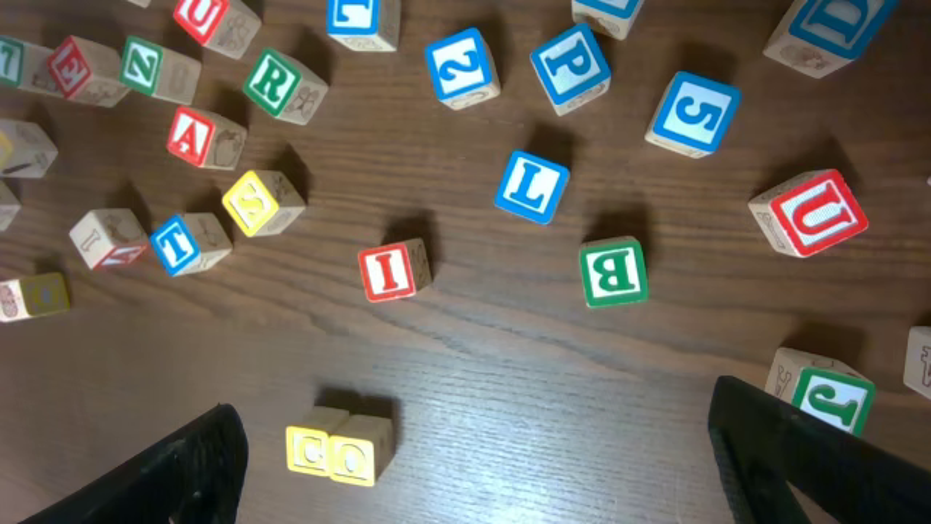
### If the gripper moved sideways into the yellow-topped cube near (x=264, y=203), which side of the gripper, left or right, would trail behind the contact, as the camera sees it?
Right.

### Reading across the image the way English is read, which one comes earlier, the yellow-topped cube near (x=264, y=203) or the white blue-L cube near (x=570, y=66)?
The yellow-topped cube.

